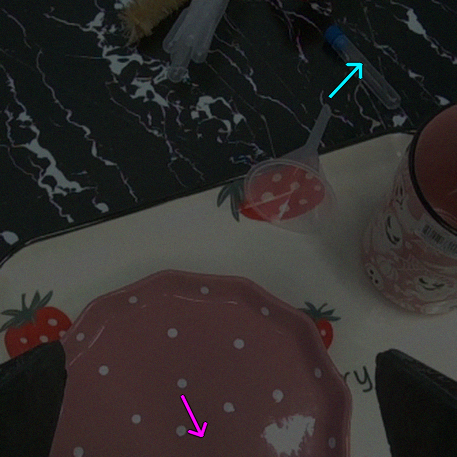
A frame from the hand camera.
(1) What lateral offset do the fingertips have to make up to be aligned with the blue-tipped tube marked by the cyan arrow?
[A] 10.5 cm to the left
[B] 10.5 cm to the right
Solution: B
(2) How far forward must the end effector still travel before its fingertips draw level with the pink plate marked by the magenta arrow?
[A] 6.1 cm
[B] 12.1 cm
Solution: A
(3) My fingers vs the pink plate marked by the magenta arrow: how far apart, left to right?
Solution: 1.6 cm to the left
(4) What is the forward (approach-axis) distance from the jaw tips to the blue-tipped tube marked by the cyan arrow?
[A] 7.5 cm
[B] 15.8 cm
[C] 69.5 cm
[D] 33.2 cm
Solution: D
